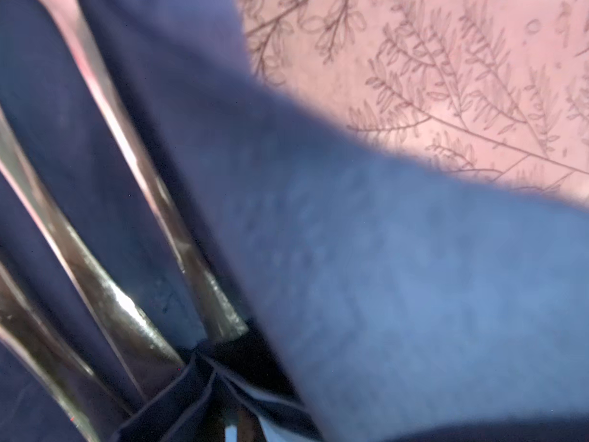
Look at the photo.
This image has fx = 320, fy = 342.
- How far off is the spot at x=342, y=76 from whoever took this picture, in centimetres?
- The distance between the lens and the spot at x=342, y=76 is 9.4 centimetres.
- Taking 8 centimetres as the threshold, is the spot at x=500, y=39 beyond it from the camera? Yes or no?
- yes
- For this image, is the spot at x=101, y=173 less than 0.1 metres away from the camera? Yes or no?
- yes
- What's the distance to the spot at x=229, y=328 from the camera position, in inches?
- The depth of the spot at x=229, y=328 is 3.5 inches.
